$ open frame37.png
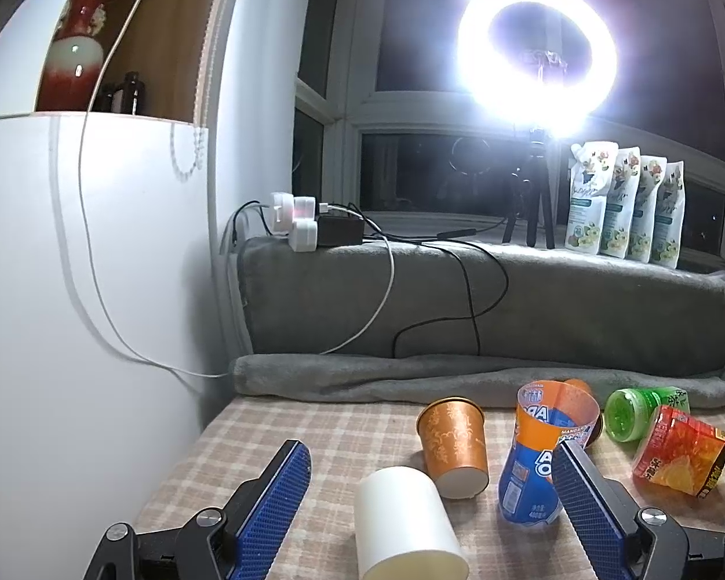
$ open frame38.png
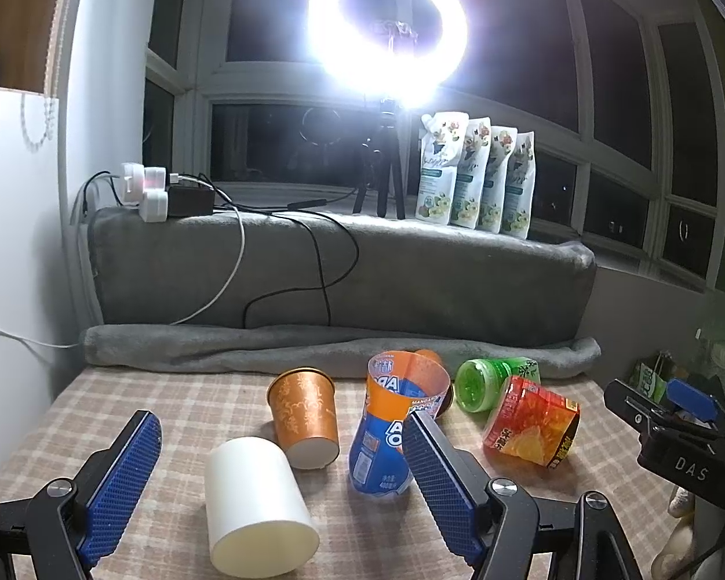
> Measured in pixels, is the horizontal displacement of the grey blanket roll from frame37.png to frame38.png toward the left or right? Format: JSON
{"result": "left"}
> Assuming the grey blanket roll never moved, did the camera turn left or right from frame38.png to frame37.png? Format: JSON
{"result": "left"}
